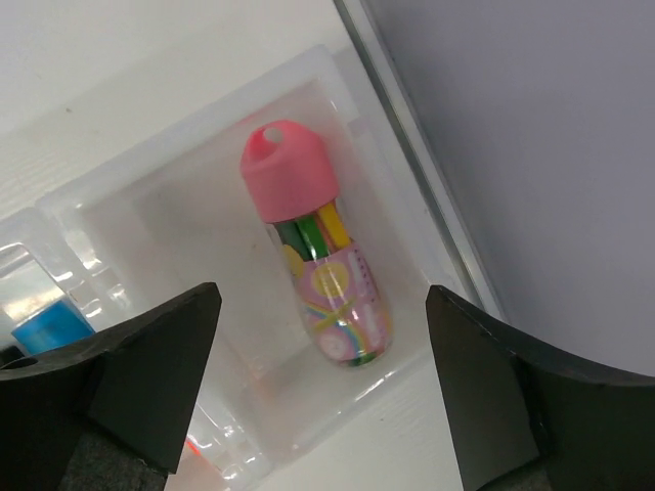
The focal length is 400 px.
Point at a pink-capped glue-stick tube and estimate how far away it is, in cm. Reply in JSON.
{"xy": [288, 173], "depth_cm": 18.5}
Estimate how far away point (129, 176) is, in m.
0.15
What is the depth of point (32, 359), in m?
0.08
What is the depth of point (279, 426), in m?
0.25
